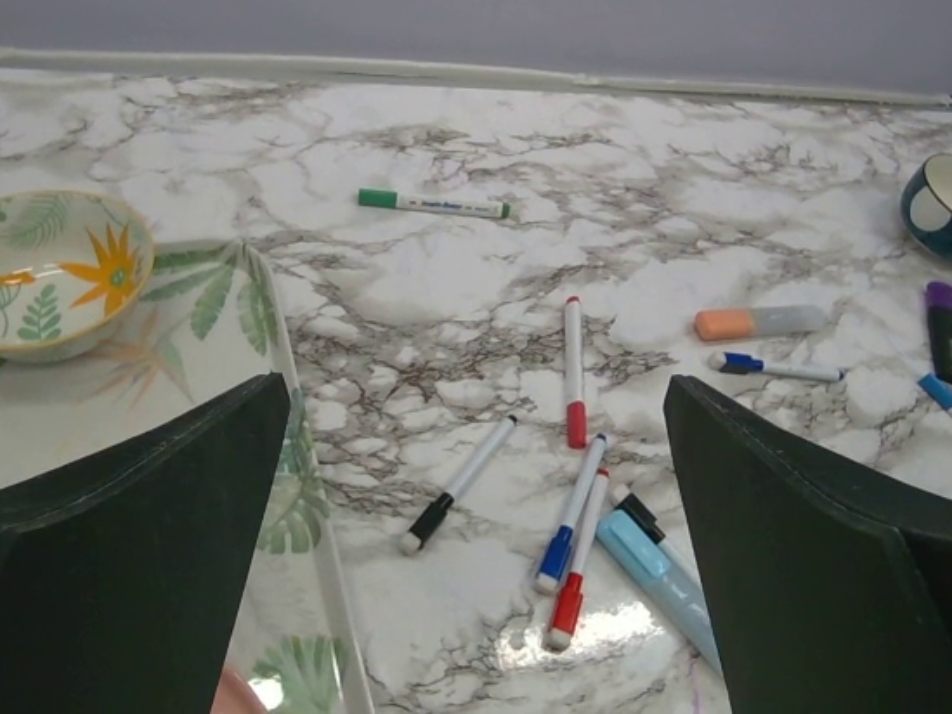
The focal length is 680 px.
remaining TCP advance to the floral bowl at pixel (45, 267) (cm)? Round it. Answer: 21 cm
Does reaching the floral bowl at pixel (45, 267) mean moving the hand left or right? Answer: left
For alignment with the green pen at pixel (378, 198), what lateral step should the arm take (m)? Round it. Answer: left 0.09 m
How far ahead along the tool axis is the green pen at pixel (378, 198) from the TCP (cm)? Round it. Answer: 33 cm
